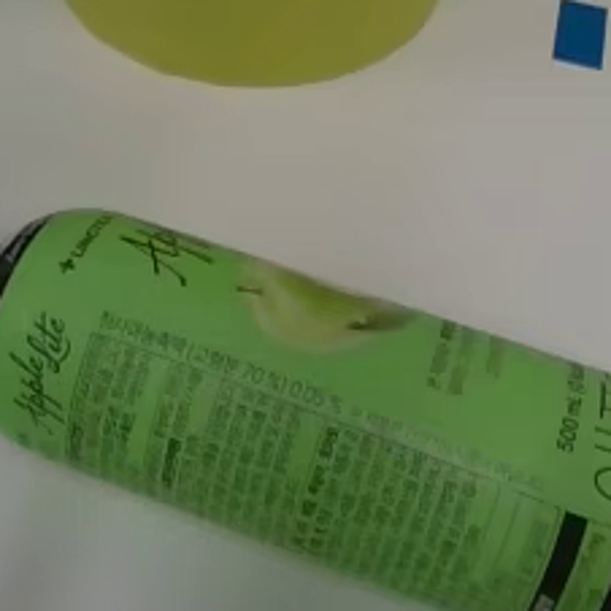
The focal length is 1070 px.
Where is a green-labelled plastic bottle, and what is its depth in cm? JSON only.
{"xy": [531, 496], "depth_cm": 21.9}
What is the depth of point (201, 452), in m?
0.232
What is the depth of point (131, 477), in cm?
24.4
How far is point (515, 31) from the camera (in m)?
0.409
